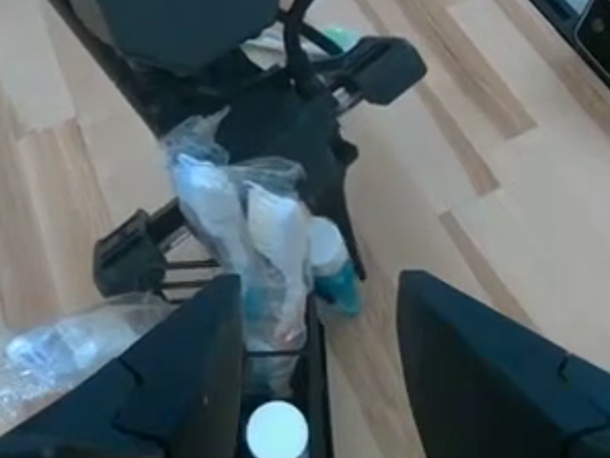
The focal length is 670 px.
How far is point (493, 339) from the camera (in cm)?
7.9
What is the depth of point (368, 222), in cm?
39.1
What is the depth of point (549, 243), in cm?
37.3
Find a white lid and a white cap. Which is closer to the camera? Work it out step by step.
White lid: at (276, 424), depth ≈ 24.1 cm
White cap: at (335, 251), depth ≈ 31.3 cm
Depths: 24.1 < 31.3
Closer to the camera: white lid
